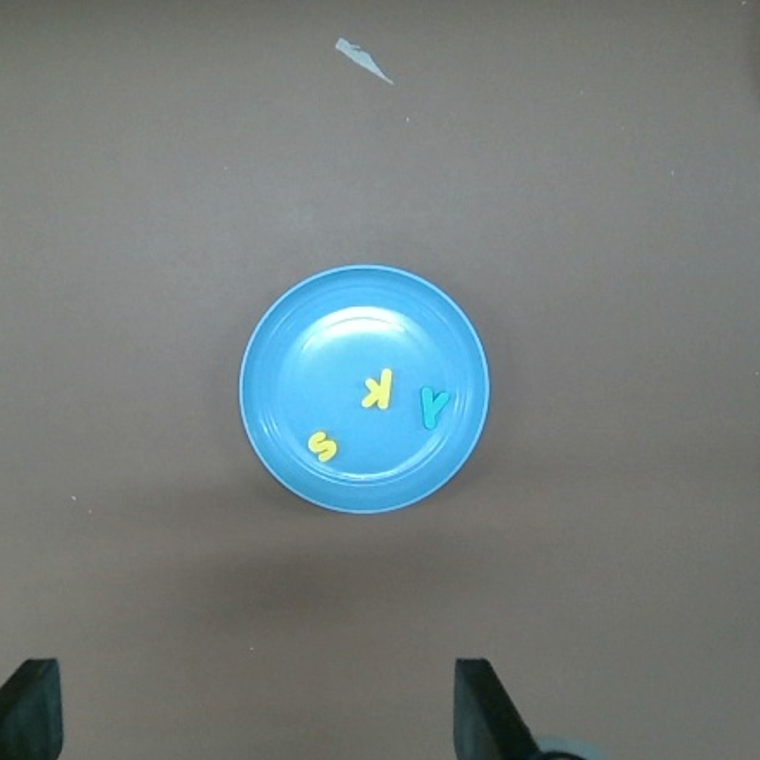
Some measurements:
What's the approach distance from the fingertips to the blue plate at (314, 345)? Around 0.39 meters.
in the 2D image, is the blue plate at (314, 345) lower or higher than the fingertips Higher.
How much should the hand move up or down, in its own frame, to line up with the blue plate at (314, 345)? 0.09 meters up.
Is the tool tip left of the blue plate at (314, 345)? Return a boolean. True
